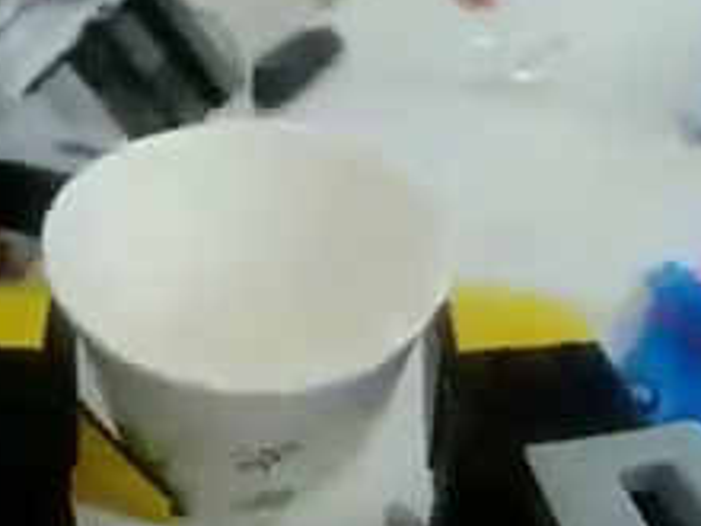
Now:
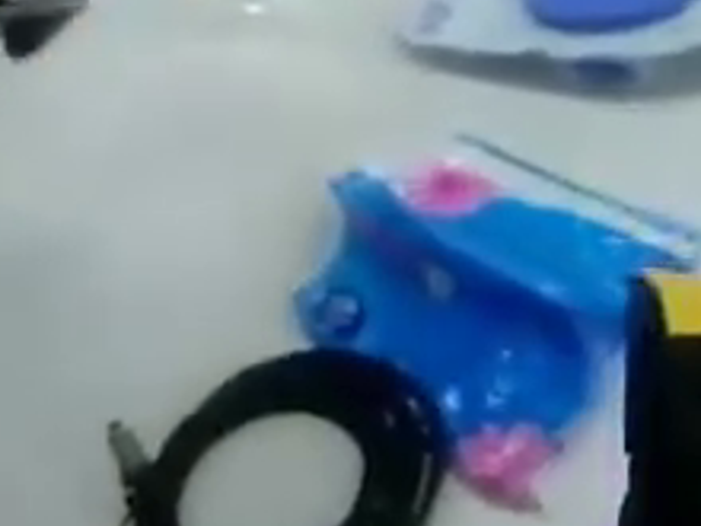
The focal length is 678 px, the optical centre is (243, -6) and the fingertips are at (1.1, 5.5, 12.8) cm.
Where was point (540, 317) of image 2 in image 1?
out of view
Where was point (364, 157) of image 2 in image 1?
[668, 245]
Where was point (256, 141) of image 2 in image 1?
[546, 221]
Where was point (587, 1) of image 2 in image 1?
out of view
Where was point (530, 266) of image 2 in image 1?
out of view
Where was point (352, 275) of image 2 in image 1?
[649, 364]
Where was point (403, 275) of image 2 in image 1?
out of view
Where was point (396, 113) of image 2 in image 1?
[686, 196]
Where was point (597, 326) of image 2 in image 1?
out of view
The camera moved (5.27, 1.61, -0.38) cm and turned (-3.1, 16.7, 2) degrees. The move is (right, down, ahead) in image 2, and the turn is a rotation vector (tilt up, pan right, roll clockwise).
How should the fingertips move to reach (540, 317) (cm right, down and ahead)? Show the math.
Same point in image 1: out of view, so can't triangulate
Depth by eye ≈ 17.4 cm
Right of the camera ≈ 9.0 cm
Down from the camera ≈ 9.8 cm
Offset = (right, down, depth) - fingertips = (9.0, 9.8, 17.4) - (1.1, 5.5, 12.8) = (7.9, 4.3, 4.6) cm
Would closing now pinch that exact spot? no
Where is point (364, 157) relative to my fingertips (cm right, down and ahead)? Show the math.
Same point in image 1: (668, 245)
Lens distortion: too large to triangulate
Depth by eye ≈ 29.8 cm
Right of the camera ≈ 5.5 cm
Down from the camera ≈ 7.4 cm
Offset = (right, down, depth) - fingertips = (5.5, 7.4, 29.8) - (1.1, 5.5, 12.8) = (4.4, 1.9, 17.0) cm
Would closing now pinch that exact spot? no
